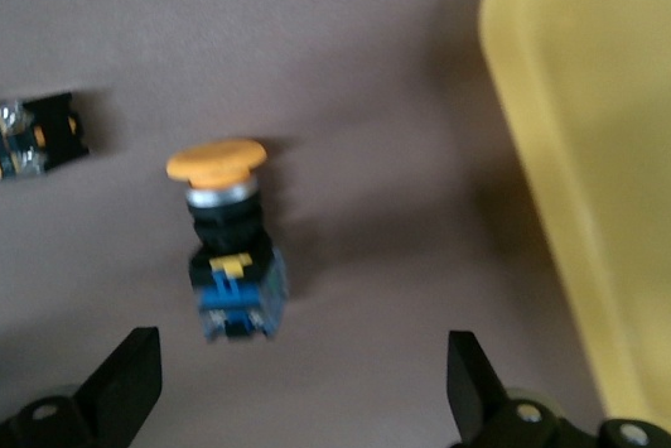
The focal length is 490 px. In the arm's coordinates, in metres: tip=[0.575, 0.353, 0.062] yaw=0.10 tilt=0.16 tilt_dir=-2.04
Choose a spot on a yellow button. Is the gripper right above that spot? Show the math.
Yellow button: at (215, 165)
Going straight down, the gripper lands at: (329, 261)
Offset right in the image: about -0.038 m
Offset up in the image: about 0.054 m
Image right, in the arm's axes = (cos(yaw), sin(yaw)) = (cos(0.10), sin(0.10)) = (0.995, 0.100)
Image up, in the arm's axes = (-sin(yaw), cos(yaw)) = (-0.100, 0.995)
Move = offset right * image right + offset up * image up = -0.038 * (0.995, 0.100) + 0.054 * (-0.100, 0.995) = (-0.043, 0.050) m
Goal = tip + move = (0.575, 0.353) + (-0.043, 0.050) = (0.532, 0.403) m
Length of the move = sqrt((-0.043)^2 + 0.050^2) = 0.066 m
Lined up (within 0.02 m)? 0.066 >= 0.02, so no
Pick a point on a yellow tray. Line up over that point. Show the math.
Yellow tray: at (612, 27)
Going straight down, the gripper lands at: (329, 261)
Offset right in the image: about 0.113 m
Offset up in the image: about 0.103 m
Image right, in the arm's axes = (cos(yaw), sin(yaw)) = (cos(0.10), sin(0.10)) = (0.995, 0.100)
Image up, in the arm's axes = (-sin(yaw), cos(yaw)) = (-0.100, 0.995)
Move = offset right * image right + offset up * image up = 0.113 * (0.995, 0.100) + 0.103 * (-0.100, 0.995) = (0.102, 0.114) m
Goal = tip + move = (0.575, 0.353) + (0.102, 0.114) = (0.677, 0.467) m
Length of the move = sqrt(0.102^2 + 0.114^2) = 0.153 m
Already lined up (within 0.02 m)? 0.153 >= 0.02, so no
